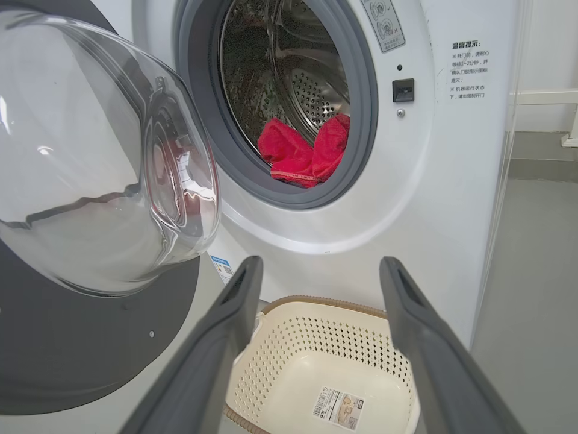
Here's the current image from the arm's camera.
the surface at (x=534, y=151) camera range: 0.974 metres
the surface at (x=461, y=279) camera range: 0.375 metres
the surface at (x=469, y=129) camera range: 0.282 metres
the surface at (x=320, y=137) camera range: 0.517 metres
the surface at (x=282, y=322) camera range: 0.577 metres
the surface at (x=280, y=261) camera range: 0.600 metres
